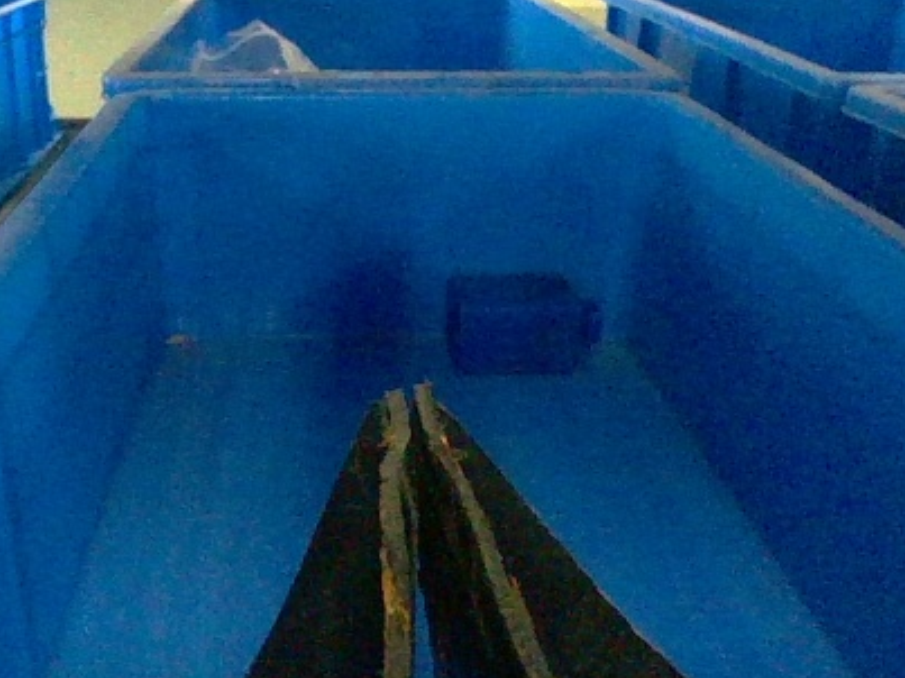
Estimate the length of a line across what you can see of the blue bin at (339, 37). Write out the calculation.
Actual span: about 34.2 cm
Edges: (144, 40), (602, 34)
Apparent span = sqrt((602 - 144)^2 + (40 - 34)^2) = 458 px
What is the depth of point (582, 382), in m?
0.523
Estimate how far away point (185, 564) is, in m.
0.399
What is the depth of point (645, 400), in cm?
50.5
